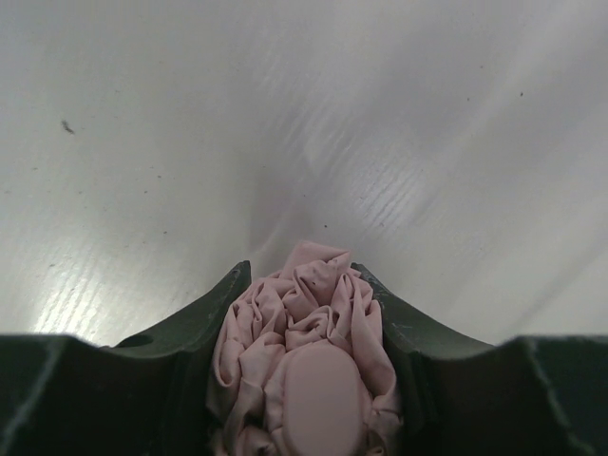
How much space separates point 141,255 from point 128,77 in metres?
0.066

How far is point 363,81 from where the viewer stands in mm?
132

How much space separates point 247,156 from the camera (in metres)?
0.136

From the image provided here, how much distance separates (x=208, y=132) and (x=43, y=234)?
0.070 metres

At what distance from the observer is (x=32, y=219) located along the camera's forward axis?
0.420 ft

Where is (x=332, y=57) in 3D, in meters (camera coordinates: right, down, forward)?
(0.009, -0.059, 0.125)

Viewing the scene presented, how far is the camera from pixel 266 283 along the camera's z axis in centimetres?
10.6

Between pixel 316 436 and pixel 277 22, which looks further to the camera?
pixel 277 22

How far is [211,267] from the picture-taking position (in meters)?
0.157

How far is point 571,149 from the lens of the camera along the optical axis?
174mm

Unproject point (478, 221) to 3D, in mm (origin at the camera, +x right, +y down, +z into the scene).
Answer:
(84, -5, 182)

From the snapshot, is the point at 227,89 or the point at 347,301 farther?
the point at 227,89

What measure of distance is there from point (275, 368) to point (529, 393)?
5.8 cm

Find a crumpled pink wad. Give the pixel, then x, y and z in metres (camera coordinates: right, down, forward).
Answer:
[258, 356], at (-0.011, 0.029, 0.085)

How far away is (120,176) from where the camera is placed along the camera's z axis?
5.05 inches

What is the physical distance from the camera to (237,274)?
0.435 feet

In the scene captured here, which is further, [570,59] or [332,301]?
[570,59]
